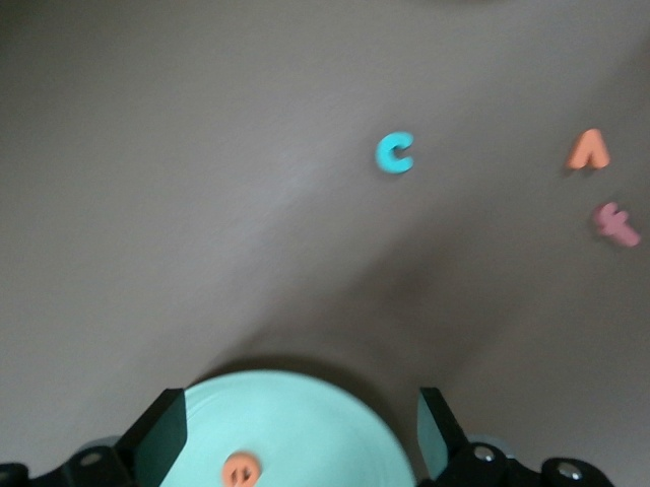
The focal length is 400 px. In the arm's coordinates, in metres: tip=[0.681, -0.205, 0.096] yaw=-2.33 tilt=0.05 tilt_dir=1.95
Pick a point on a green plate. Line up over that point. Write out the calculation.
Green plate: pixel (304, 416)
Where the gripper would land: (316, 320)
Error right in the image ≈ -0.009 m
Error up in the image ≈ -0.063 m
Image right, in the arm's axes = (cos(yaw), sin(yaw)) = (cos(-2.33), sin(-2.33)) = (-0.688, -0.725)
Image up, in the arm's axes = (-sin(yaw), cos(yaw)) = (0.725, -0.688)
Move = error right × image right + error up × image up = -0.009 × (-0.688, -0.725) + (-0.063) × (0.725, -0.688) = (-0.039, 0.050) m
Target = tip + move = (0.681, -0.205) + (-0.039, 0.050) = (0.642, -0.155) m
Length of the move = √((-0.039)² + 0.050²) = 0.063 m
Lined up already (within 0.02 m)? 0.063 ≥ 0.02, so no
